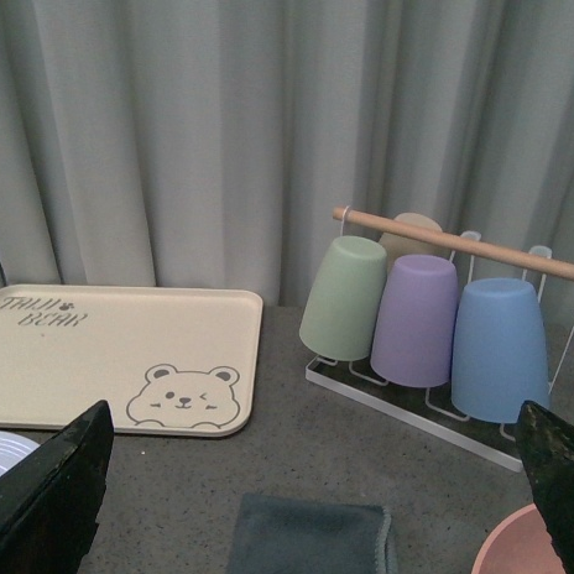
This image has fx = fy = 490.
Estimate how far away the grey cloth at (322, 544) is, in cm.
36.1
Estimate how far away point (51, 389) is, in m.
0.53
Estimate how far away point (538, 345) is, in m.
0.39
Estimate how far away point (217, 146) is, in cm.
58.3
